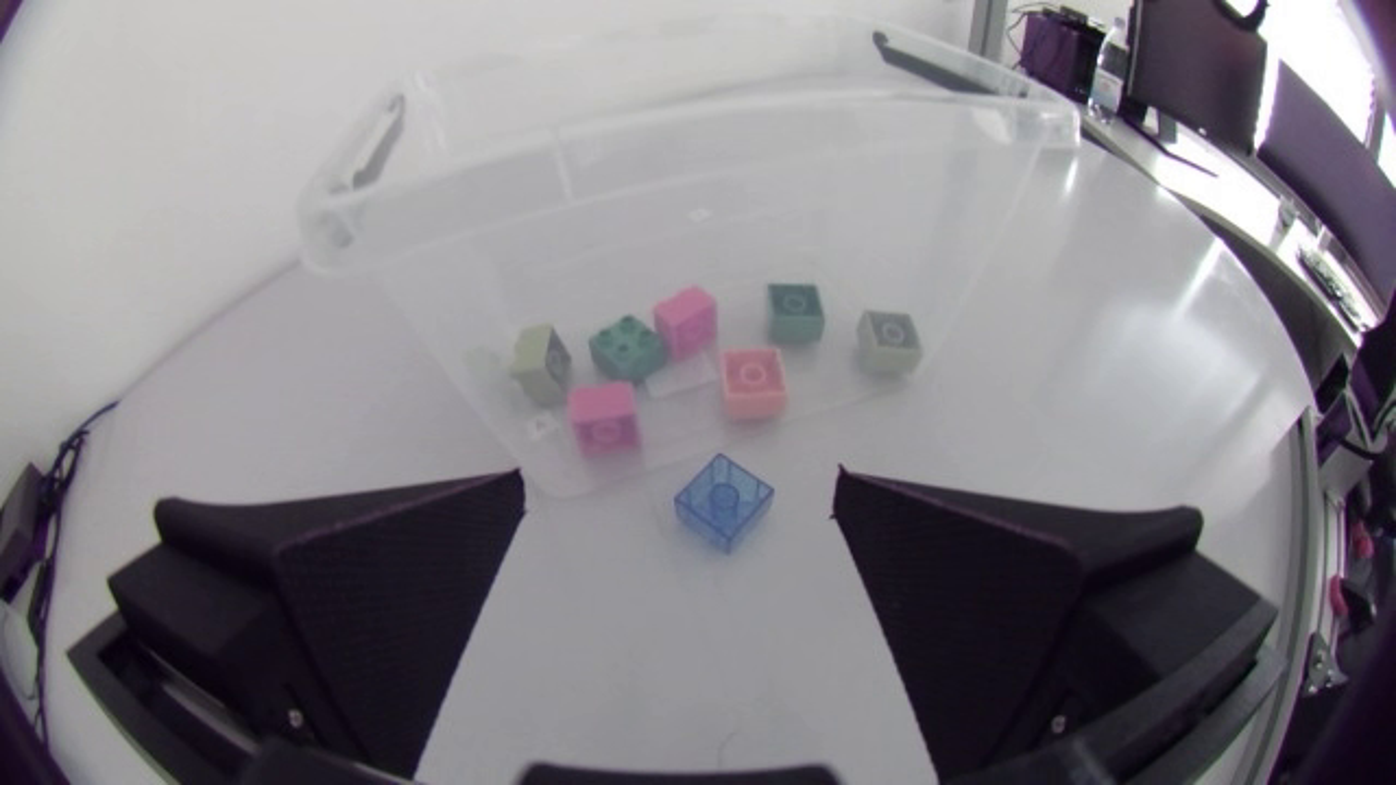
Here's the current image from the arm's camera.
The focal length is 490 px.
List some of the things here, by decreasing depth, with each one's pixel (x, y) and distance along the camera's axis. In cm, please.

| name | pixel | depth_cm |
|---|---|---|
| green toy block | [904, 339] | 22.7 |
| pink toy block | [753, 382] | 21.3 |
| blue transparent toy block | [725, 498] | 20.6 |
| pink toy block | [603, 419] | 19.3 |
| green toy block | [795, 310] | 18.0 |
| green toy block | [629, 349] | 16.8 |
| pink toy block | [688, 321] | 16.5 |
| green toy block | [539, 358] | 15.5 |
| clear plastic bin | [576, 188] | 10.1 |

